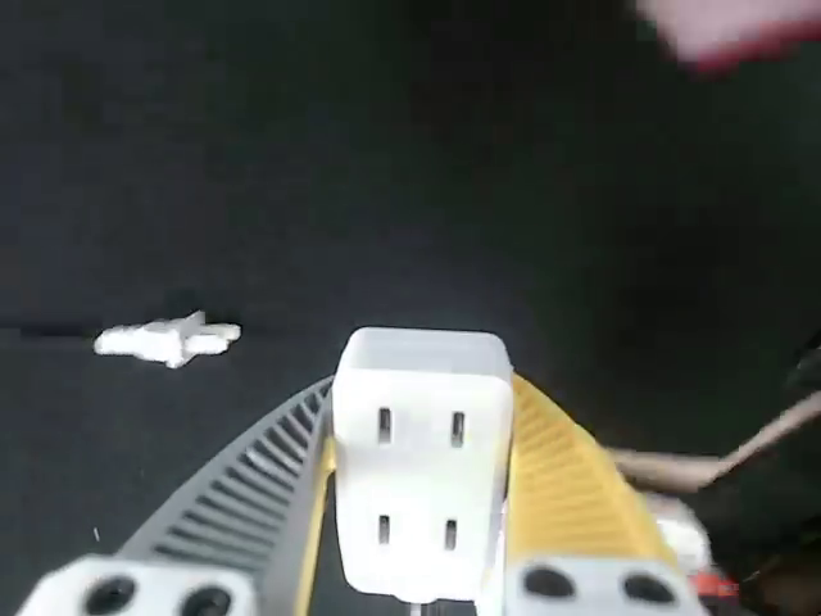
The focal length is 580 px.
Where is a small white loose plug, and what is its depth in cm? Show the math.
Position in the image: (168, 342)
Opposite edges: (163, 319), (172, 367)
Size in the image = √((172 − 163)² + (367 − 319)²) = 49 px
True size ≈ 2.0 cm
Depth = focal length × true size / size in the image = 580 × 2.0 / 49 = 23.7 cm
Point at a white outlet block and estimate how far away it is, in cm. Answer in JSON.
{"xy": [417, 451], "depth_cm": 11.2}
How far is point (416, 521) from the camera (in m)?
0.12
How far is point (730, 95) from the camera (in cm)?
21.0
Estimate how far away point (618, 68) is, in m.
0.21
